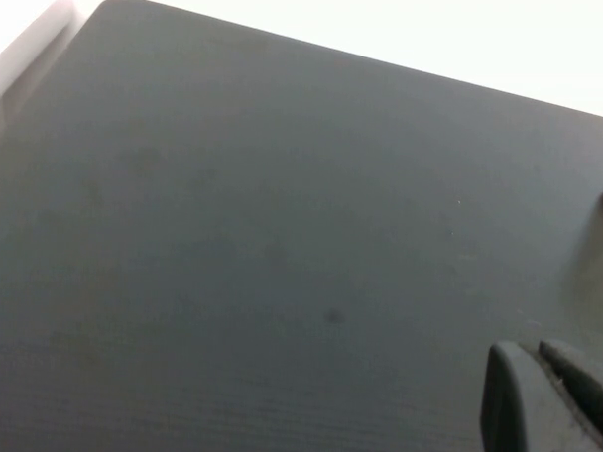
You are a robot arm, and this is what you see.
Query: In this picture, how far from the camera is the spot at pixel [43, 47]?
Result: Approximately 0.496 meters.
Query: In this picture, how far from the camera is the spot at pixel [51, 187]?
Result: Approximately 0.319 meters.
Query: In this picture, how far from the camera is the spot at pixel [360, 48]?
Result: Approximately 0.576 meters.
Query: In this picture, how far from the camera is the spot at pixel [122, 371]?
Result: Approximately 0.247 meters.
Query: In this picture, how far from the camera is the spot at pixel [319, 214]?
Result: Approximately 0.358 meters.
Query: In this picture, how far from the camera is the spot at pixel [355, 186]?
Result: Approximately 0.390 meters.
